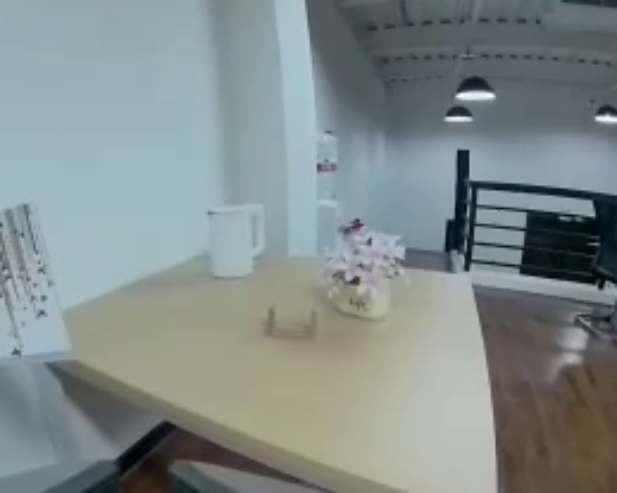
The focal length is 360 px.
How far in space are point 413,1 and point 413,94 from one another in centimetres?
152.4

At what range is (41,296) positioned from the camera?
0.228 meters

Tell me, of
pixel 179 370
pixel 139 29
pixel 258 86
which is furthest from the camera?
pixel 258 86

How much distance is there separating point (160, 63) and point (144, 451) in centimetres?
155.9

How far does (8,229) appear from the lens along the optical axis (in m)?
0.219

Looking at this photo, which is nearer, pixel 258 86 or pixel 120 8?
pixel 120 8

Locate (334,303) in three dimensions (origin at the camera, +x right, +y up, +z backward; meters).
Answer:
(0.068, -0.141, -0.945)

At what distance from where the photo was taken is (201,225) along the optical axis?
59.05 inches

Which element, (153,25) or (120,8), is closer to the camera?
(120,8)

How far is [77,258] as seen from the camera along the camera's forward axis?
885mm

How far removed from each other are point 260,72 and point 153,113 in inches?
26.72

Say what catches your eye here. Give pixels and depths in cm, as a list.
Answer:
- card [17, 279]: 22.2 cm

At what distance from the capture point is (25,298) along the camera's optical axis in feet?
0.737

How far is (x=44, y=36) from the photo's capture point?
0.743 meters

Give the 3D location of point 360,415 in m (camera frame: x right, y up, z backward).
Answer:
(0.092, -0.248, -0.543)

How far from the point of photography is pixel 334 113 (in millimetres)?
3626

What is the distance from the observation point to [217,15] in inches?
62.74

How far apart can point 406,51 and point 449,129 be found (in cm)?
125.3
